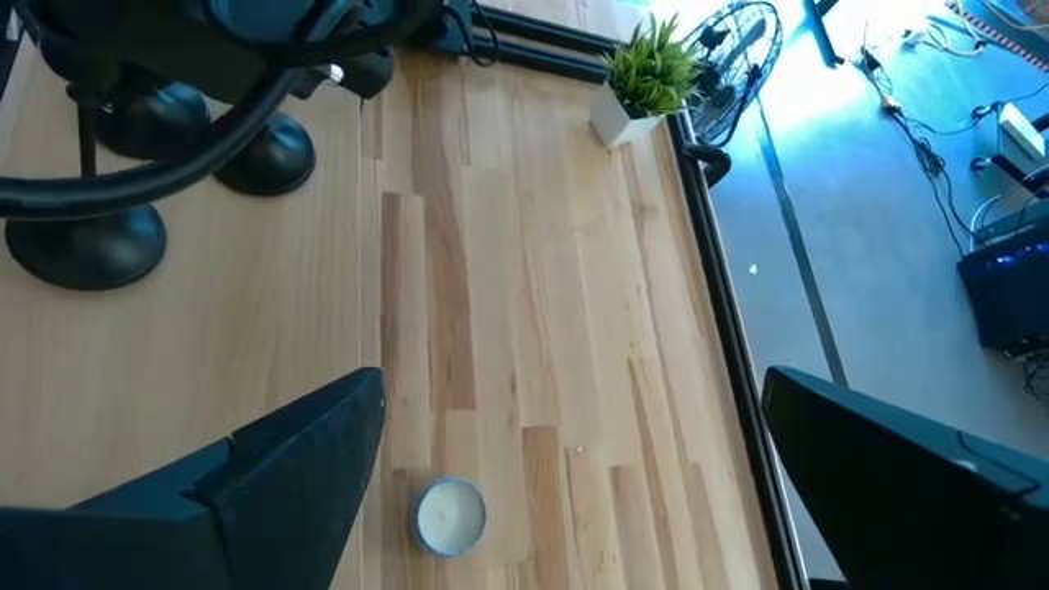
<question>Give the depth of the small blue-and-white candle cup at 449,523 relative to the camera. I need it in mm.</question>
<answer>437 millimetres</answer>
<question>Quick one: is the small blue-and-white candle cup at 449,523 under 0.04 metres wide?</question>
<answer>no</answer>
